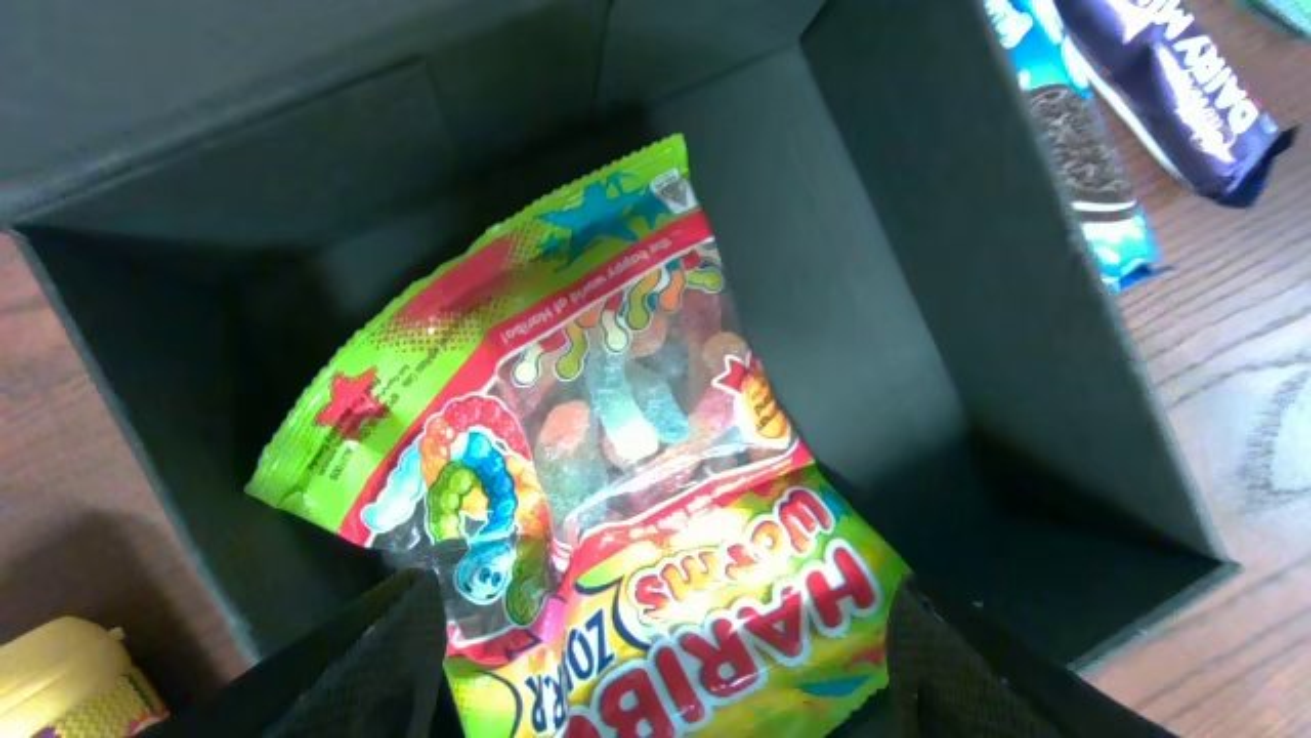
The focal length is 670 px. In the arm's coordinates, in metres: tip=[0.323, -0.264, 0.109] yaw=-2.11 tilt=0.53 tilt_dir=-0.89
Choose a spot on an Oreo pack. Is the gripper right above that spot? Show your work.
Oreo pack: pixel (1049, 64)
Going straight down, the gripper lands at: (592, 505)
Error right in the image ≈ 0.131 m
Error up in the image ≈ 0.128 m
Image right, in the arm's axes = (cos(yaw), sin(yaw)) = (cos(-2.11), sin(-2.11)) = (-0.513, -0.858)
Image up, in the arm's axes = (-sin(yaw), cos(yaw)) = (0.858, -0.513)
Move = error right × image right + error up × image up = 0.131 × (-0.513, -0.858) + 0.128 × (0.858, -0.513) = (0.043, -0.178) m
New position = tip + move = (0.323, -0.264) + (0.043, -0.178) = (0.366, -0.442) m
Length of the move = √(0.043² + (-0.178)²) = 0.183 m
Lined up (within 0.02 m)? 0.183 ≥ 0.02, so no
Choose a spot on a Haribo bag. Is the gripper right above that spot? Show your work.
Haribo bag: pixel (539, 439)
Going straight down, the gripper lands at: (592, 505)
Error right in the image ≈ -0.014 m
Error up in the image ≈ 0.018 m
Image right, in the arm's axes = (cos(yaw), sin(yaw)) = (cos(-2.11), sin(-2.11)) = (-0.513, -0.858)
Image up, in the arm's axes = (-sin(yaw), cos(yaw)) = (0.858, -0.513)
Move = error right × image right + error up × image up = -0.014 × (-0.513, -0.858) + 0.018 × (0.858, -0.513) = (0.023, 0.003) m
New position = tip + move = (0.323, -0.264) + (0.023, 0.003) = (0.346, -0.261) m
Length of the move = √(0.023² + 0.003²) = 0.023 m
Lined up (within 0.02 m)? 0.023 ≥ 0.02, so no
